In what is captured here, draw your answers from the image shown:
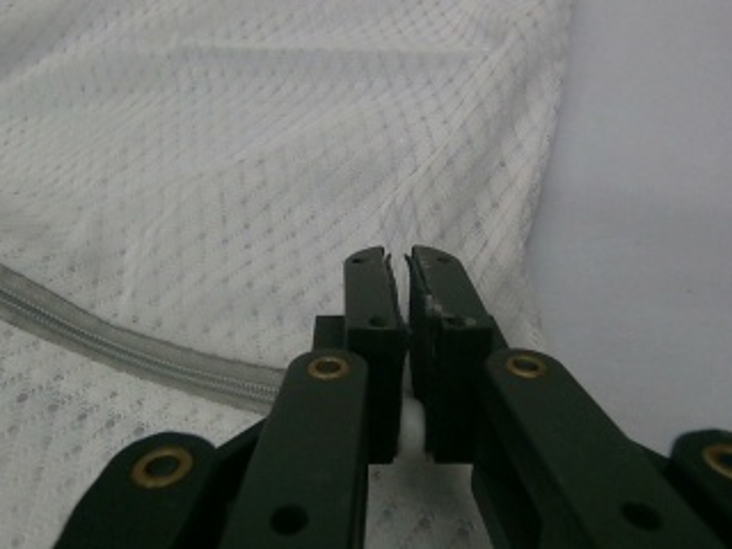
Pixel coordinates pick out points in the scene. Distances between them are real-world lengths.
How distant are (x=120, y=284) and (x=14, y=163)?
88mm

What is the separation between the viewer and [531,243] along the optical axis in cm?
12.1

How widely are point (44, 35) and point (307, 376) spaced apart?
22.8 cm

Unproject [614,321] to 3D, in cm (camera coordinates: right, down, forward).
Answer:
(5.9, 1.1, 11.7)

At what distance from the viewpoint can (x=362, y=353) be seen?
0.078m

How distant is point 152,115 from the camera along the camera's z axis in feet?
0.599

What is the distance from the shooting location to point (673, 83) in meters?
0.147

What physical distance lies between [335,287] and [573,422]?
0.235 feet

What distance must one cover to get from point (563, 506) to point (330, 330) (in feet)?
0.159

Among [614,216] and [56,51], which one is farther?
[56,51]

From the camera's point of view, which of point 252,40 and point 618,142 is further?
point 252,40

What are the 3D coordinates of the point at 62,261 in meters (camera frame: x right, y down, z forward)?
(-0.090, -0.004, 0.147)

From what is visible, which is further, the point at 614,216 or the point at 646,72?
the point at 646,72

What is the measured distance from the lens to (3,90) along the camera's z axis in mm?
203

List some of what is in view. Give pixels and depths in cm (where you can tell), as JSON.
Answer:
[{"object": "zipper", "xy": [81, 328], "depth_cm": 13.1}, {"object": "mesh bag", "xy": [232, 149]}]

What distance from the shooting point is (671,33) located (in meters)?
0.158

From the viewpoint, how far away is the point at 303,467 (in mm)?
55

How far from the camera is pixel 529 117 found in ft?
0.464
